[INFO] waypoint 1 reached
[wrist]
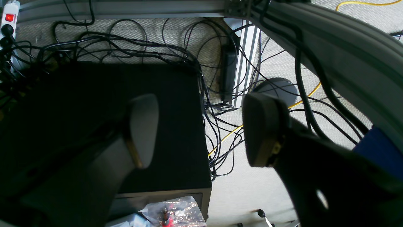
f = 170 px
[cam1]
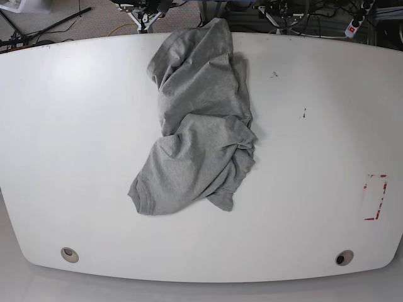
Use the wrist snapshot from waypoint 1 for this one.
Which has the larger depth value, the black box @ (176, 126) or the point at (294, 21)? black box @ (176, 126)
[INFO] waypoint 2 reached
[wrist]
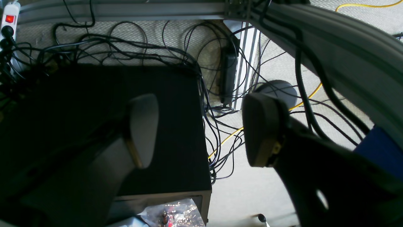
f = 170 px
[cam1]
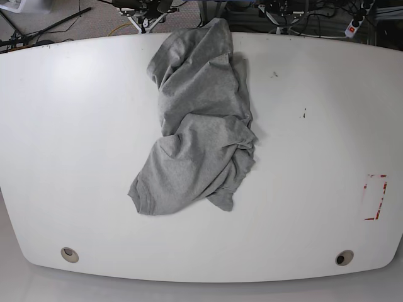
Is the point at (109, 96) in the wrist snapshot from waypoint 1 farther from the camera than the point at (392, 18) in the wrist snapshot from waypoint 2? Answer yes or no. no
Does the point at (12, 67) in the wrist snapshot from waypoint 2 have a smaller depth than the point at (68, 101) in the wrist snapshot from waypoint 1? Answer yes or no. no
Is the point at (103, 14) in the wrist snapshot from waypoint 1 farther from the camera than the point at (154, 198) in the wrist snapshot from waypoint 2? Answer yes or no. yes
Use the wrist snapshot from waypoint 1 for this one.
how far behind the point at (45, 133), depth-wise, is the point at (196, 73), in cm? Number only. 23
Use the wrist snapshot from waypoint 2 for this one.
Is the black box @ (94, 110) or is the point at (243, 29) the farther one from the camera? point at (243, 29)
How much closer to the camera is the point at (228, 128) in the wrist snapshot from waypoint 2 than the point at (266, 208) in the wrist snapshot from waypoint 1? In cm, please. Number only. 44
